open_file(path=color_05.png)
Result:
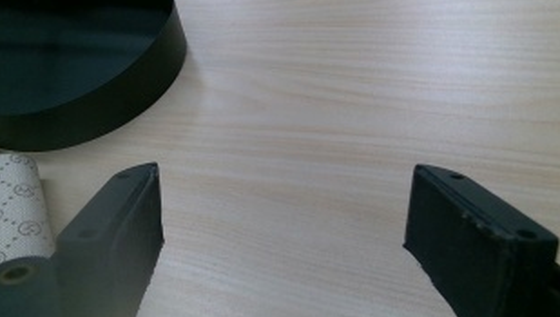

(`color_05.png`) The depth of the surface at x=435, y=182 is 9.3 cm.
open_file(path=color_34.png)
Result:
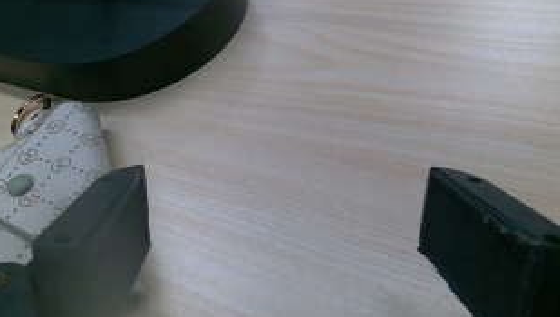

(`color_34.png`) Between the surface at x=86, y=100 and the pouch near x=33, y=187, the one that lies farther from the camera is the surface at x=86, y=100.
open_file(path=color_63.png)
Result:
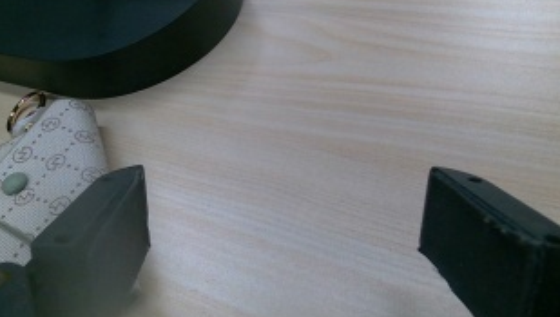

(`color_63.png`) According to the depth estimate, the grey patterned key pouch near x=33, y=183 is 15.2 cm from the camera.
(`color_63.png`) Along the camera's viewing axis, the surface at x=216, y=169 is 17.7 cm out.
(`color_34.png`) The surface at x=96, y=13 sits 26.9 cm from the camera.
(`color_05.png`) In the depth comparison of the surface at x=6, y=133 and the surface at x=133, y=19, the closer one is the surface at x=6, y=133.
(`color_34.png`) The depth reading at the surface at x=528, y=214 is 7.5 cm.
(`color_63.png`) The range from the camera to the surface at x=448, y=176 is 9.1 cm.
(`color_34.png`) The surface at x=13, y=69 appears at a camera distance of 21.9 cm.
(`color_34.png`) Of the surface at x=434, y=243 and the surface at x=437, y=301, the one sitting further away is the surface at x=437, y=301.
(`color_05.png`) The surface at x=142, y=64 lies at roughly 21.4 cm from the camera.
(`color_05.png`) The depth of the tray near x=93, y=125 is 21.1 cm.
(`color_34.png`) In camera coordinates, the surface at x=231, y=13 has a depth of 22.6 cm.
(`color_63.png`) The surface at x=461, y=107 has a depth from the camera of 17.7 cm.
